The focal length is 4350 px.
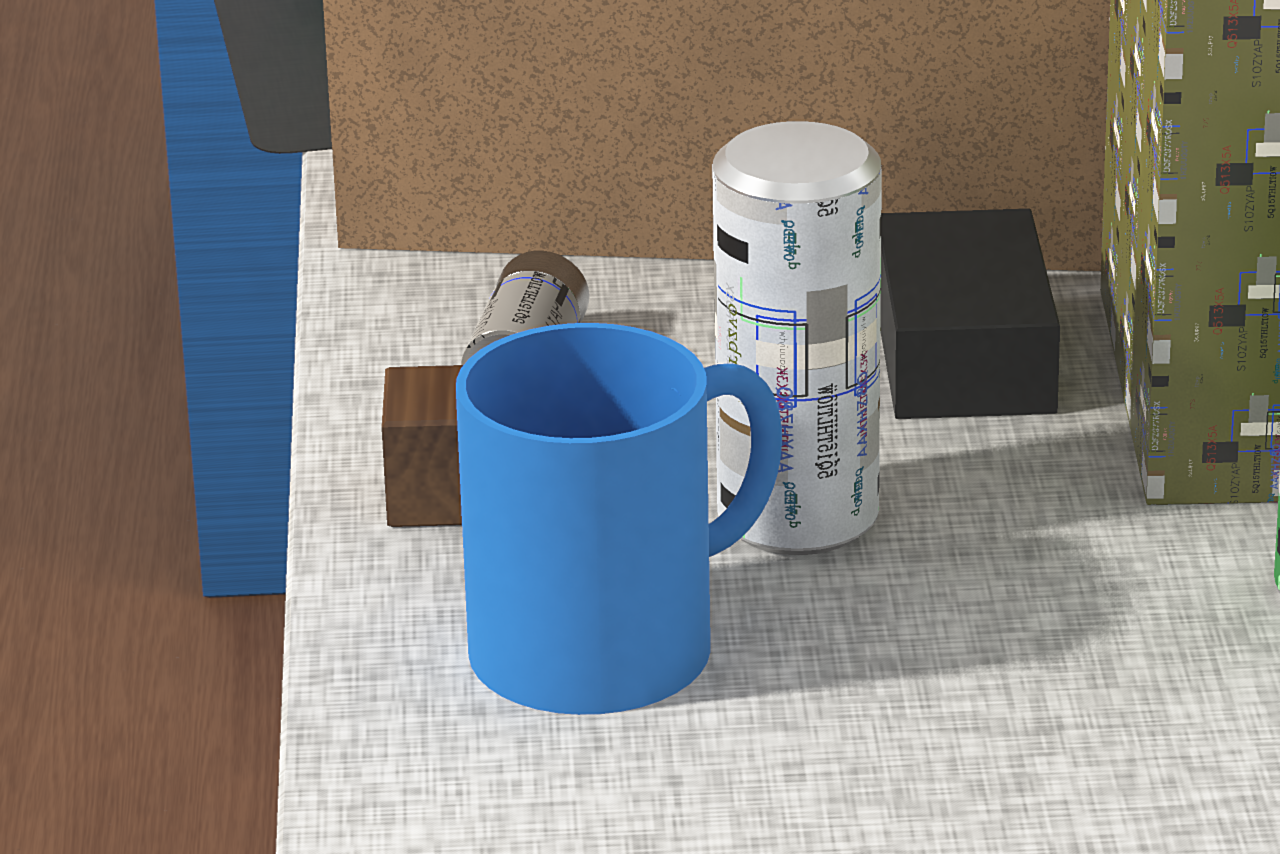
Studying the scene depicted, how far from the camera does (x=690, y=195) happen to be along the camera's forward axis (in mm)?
1583

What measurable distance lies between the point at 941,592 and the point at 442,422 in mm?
171

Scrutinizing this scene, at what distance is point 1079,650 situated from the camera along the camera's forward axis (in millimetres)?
1357

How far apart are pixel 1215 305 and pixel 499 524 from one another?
0.830 ft

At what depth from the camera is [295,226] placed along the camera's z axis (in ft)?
10.067

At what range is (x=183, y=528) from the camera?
10.850 ft

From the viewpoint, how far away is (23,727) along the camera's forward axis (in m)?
3.070

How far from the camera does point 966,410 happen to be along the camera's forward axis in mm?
1487

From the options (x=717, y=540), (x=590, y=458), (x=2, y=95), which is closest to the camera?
(x=590, y=458)

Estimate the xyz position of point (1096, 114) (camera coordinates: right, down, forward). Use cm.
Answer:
(16.3, -11.1, 155.0)

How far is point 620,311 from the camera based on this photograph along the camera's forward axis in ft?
5.125

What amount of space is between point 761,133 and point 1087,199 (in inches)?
8.89

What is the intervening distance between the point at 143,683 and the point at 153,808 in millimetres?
161

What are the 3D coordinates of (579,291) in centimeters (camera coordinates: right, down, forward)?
(-2.1, -4.8, 152.6)

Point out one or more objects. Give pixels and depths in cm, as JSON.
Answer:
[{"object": "box", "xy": [967, 315], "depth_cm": 147.9}]

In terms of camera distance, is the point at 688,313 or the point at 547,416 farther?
the point at 688,313

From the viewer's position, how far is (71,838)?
9.672 feet

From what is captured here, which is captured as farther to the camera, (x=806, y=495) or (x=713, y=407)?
(x=713, y=407)
